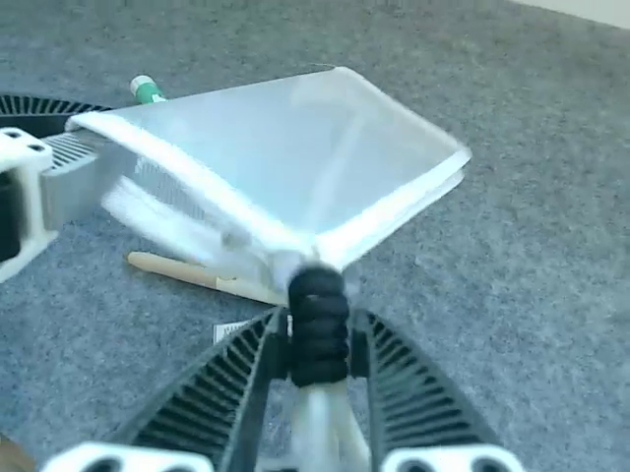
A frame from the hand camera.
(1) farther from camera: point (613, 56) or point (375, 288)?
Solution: Point (613, 56).
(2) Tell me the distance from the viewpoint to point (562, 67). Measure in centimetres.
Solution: Approx. 39.4 cm.
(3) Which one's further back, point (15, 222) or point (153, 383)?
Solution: Point (153, 383).
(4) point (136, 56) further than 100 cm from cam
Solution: No.
